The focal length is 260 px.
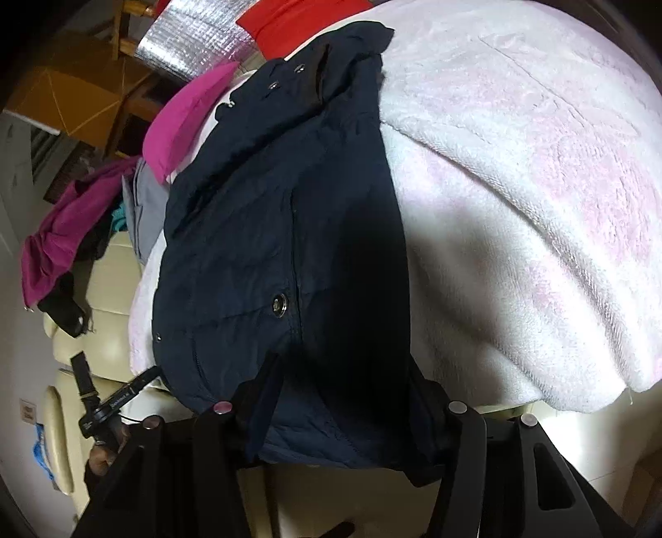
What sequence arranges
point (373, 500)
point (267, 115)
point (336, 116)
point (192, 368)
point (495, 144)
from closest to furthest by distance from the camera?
1. point (495, 144)
2. point (336, 116)
3. point (267, 115)
4. point (192, 368)
5. point (373, 500)

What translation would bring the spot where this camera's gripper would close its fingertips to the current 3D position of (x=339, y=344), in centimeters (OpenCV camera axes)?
(0.1, -0.8, 0.1)

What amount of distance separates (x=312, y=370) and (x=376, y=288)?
0.058m

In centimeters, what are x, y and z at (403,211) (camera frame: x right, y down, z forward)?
(3.8, -4.5, 13.5)

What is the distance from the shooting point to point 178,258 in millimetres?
319

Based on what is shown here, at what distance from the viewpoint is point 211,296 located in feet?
0.709

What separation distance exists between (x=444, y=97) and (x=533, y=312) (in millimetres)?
150

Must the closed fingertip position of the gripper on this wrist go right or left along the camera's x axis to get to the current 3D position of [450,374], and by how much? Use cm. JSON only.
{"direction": "right", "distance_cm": 5.9}

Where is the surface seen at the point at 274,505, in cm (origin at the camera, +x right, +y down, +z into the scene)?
(-20.3, 72.2, 61.4)

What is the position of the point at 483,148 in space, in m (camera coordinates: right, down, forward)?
(0.081, -0.078, 0.106)

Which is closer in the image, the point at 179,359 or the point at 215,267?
the point at 215,267

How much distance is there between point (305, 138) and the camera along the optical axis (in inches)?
7.21

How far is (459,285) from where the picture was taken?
0.115 metres

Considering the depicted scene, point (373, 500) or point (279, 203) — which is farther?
point (373, 500)

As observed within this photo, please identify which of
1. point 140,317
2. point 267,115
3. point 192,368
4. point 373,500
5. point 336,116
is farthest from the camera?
point 140,317

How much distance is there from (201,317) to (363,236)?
0.183 m

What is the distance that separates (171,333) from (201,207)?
181mm

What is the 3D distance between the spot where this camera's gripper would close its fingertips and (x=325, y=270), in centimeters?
5.0

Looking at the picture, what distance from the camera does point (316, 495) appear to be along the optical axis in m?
0.561

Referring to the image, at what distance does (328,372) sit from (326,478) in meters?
0.646

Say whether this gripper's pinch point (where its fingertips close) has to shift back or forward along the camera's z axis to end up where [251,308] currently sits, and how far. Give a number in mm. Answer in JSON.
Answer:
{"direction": "forward", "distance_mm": 47}

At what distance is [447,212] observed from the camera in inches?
4.78

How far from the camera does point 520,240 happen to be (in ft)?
0.319

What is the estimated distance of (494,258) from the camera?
0.106 meters

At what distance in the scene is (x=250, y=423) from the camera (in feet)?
0.235

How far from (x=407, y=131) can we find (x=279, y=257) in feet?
0.390
